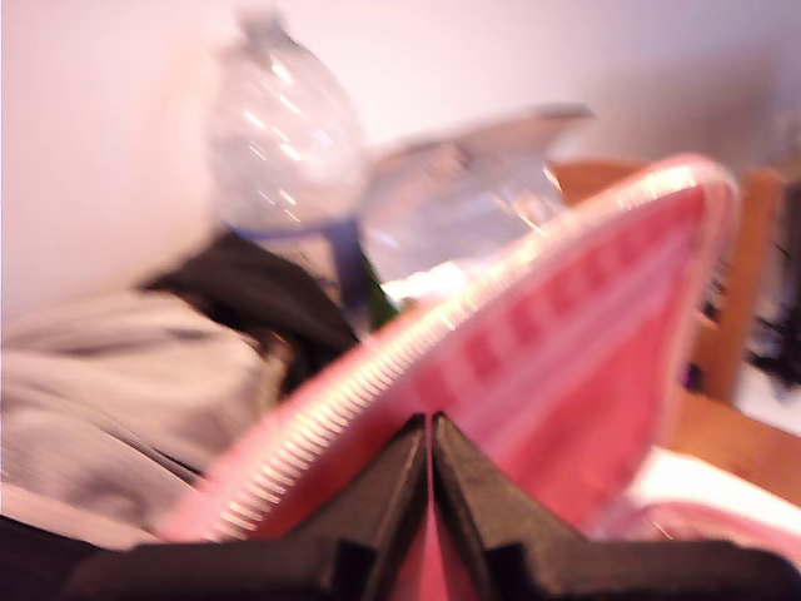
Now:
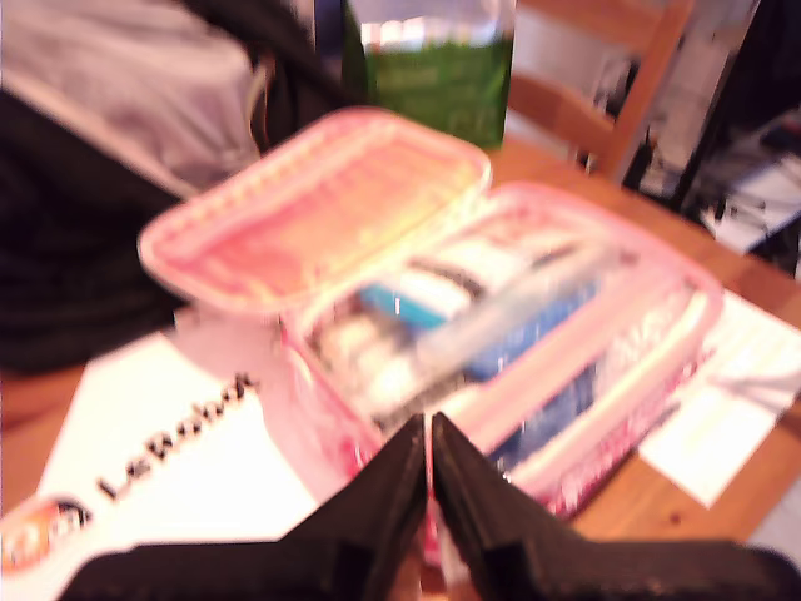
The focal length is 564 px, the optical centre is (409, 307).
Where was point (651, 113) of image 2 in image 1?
[761, 304]
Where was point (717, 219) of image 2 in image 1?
out of view
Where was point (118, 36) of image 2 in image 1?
[95, 362]
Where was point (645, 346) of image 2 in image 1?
out of view
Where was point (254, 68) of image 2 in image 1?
[265, 359]
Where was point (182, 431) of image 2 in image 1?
out of view
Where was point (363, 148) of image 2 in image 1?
hidden
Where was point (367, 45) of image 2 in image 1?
[397, 305]
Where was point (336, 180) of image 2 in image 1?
hidden
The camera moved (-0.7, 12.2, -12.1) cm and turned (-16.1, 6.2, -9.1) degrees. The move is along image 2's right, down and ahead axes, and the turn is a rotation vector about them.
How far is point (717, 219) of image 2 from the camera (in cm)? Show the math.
Match in image 1: out of view, so can't triangulate
Depth by eye ≈ 124.7 cm
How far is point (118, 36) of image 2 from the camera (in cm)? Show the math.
Match in image 1: (95, 362)
Lens distortion: small
Corrected for the turn = (95, 362) rotated by (16.1, -6.2, 9.1) degrees = (8, 140)
Disparity in x = 8 - 118 = -110 px
Pixels from centre = 8 - 409 = -401 px
Depth = (focal length * move right - pixels from centre * move ahead) / disparity = (564 * (-0.7) - (-401) * (-12.1)) / (-110) = (-394.8 - 4852.1) / (-110) = -5246.9 / (-110) = 47.7 cm
